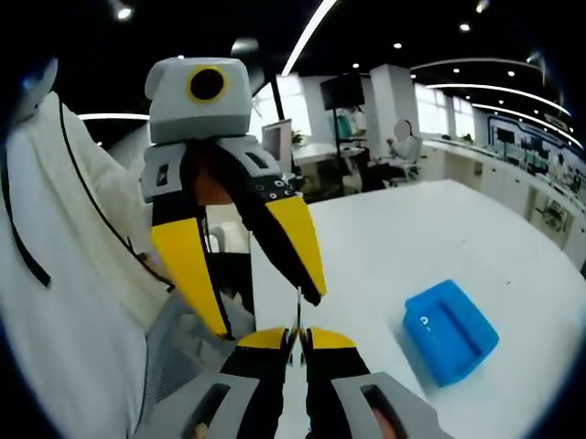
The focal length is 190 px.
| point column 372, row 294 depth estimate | 35.5cm. |
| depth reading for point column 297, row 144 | 291.9cm. |
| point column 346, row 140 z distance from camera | 167.1cm. |
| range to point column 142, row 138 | 322.5cm. |
